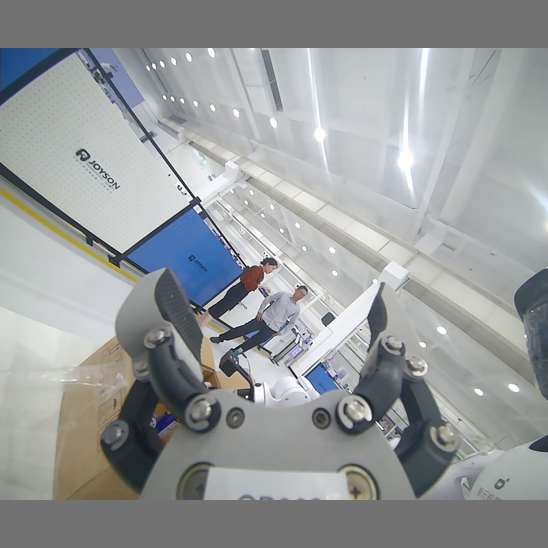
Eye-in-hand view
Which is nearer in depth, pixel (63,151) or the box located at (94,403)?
the box located at (94,403)

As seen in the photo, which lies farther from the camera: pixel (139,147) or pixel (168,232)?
pixel (168,232)

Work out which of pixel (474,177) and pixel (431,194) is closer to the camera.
pixel (474,177)

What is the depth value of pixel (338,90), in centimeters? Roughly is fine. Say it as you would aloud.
five hundred eighty-eight centimetres

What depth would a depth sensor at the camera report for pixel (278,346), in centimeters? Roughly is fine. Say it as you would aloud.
six hundred eighty centimetres

